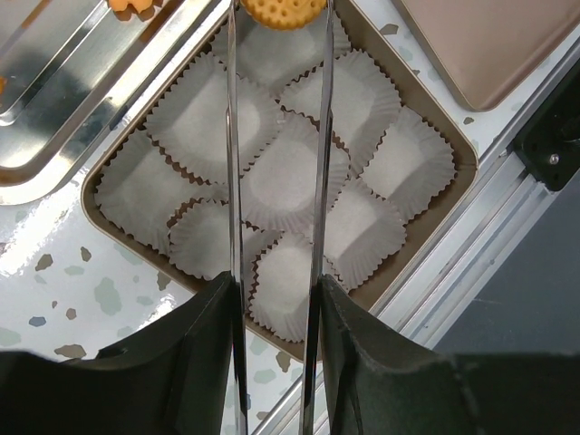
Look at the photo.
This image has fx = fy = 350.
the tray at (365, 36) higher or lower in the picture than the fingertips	higher
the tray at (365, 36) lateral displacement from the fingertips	5.1cm right
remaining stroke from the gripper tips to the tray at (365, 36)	14.3cm
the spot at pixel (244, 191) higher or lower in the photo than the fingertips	higher
